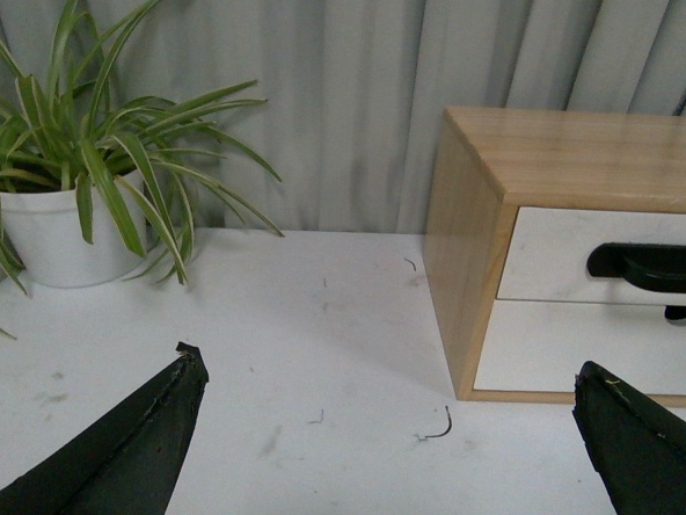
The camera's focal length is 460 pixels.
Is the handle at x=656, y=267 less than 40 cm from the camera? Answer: Yes.
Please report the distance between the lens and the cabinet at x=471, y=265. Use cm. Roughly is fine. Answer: That's 39 cm.
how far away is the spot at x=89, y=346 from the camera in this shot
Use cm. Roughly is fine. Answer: That's 47 cm.
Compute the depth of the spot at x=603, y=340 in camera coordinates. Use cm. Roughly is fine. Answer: 38 cm or so.
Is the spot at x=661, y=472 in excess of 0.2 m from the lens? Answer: No.
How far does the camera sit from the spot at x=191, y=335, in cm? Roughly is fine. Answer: 49 cm.
